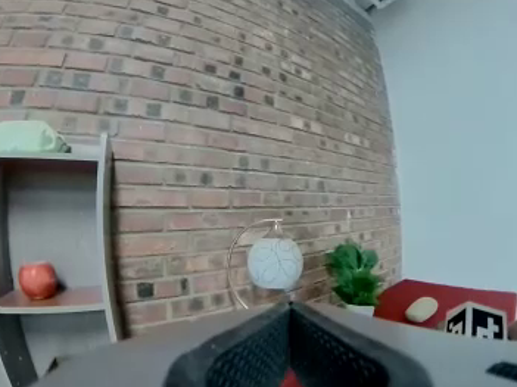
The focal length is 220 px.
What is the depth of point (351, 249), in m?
0.762
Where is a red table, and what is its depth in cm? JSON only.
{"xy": [441, 293], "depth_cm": 89.9}
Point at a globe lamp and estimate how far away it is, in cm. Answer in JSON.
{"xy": [276, 259], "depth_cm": 46.9}
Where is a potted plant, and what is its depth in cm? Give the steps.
Position in the image: (355, 272)
Opposite edges: (330, 272), (376, 272)
Span in the image = 376 - 330 = 46 px
True span: about 16.3 cm
Depth = focal length * true span / span in the image = 220 * 16.3 / 46 = 78.0 cm
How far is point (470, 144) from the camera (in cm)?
97.0
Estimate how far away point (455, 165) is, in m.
1.035
